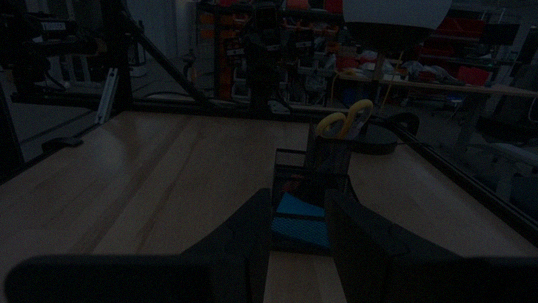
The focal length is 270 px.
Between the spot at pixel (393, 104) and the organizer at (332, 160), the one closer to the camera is the organizer at (332, 160).
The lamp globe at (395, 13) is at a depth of 47 cm.
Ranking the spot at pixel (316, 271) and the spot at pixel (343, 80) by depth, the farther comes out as the spot at pixel (343, 80).
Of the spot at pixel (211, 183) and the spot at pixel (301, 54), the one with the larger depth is the spot at pixel (301, 54).
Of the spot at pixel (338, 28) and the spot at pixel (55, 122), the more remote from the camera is the spot at pixel (55, 122).
